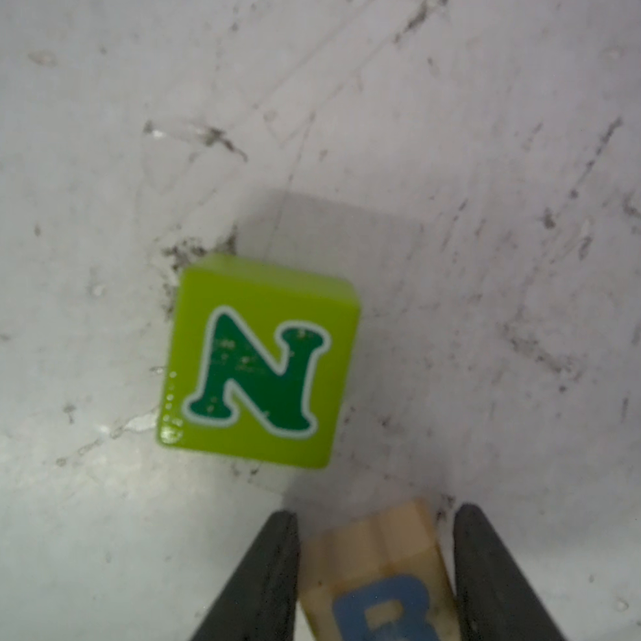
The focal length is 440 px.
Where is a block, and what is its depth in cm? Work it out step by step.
Pixel: (265, 326)
Endpoints: (171, 346), (345, 375)
Size in pixels = √((345 − 171)² + (375 − 346)²) = 176 px
Actual size ≈ 2.9 cm
Distance from the camera = focal length × actual size ÷ size in pixels = 440 × 2.9 ÷ 176 = 7.2 cm
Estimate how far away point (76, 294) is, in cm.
8.7
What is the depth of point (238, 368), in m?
0.072
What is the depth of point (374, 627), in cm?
8.6
